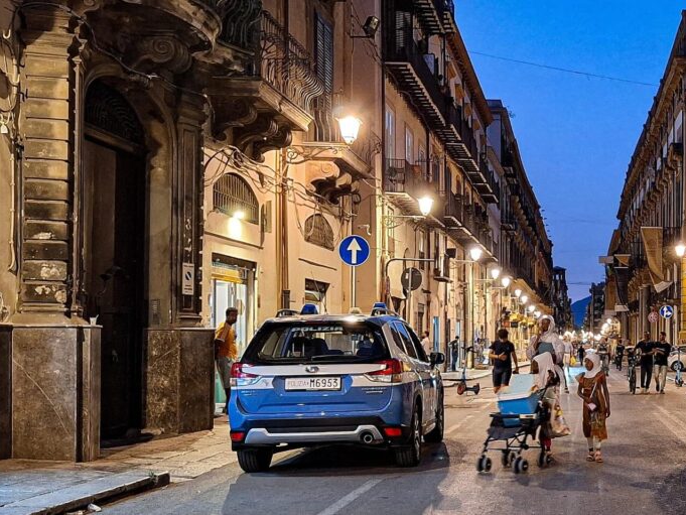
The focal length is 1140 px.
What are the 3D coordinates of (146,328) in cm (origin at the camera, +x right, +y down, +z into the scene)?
(-269, 97, 1569)

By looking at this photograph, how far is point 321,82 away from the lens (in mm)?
24005

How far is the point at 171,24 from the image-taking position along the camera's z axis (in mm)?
14380

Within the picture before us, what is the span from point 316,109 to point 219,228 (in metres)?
5.87

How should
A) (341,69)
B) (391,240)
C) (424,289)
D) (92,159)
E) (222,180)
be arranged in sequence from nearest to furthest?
1. (92,159)
2. (222,180)
3. (341,69)
4. (391,240)
5. (424,289)

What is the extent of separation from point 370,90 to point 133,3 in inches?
698

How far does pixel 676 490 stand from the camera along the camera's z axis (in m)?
10.5

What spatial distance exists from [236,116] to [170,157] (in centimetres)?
302

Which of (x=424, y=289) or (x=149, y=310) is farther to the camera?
(x=424, y=289)

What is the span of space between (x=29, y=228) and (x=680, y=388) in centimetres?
2586

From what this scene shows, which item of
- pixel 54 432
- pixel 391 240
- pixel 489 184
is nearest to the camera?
pixel 54 432

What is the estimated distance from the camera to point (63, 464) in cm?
1197

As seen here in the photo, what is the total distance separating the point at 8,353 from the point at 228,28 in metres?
6.59

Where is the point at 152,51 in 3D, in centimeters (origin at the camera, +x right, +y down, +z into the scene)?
(-243, -262, 1462)

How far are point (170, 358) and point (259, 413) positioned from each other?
4.23m

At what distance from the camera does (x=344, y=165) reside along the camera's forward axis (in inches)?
992

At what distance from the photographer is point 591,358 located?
503 inches

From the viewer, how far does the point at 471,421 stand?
62.9ft

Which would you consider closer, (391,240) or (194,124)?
(194,124)

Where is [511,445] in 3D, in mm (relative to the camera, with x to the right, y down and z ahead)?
(2084, 2334, 14153)

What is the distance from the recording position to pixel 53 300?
489 inches

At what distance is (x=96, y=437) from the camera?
12541 millimetres

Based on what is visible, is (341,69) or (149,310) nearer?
(149,310)
